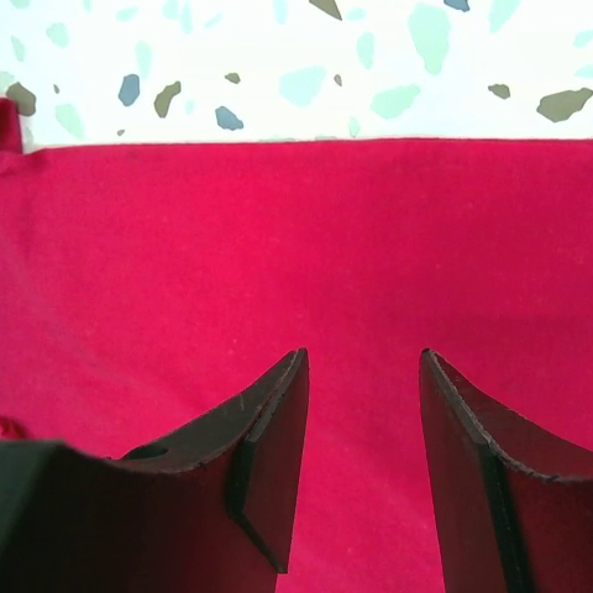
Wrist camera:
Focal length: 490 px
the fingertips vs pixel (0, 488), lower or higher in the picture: higher
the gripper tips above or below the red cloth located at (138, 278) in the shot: below
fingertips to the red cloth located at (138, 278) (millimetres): 156
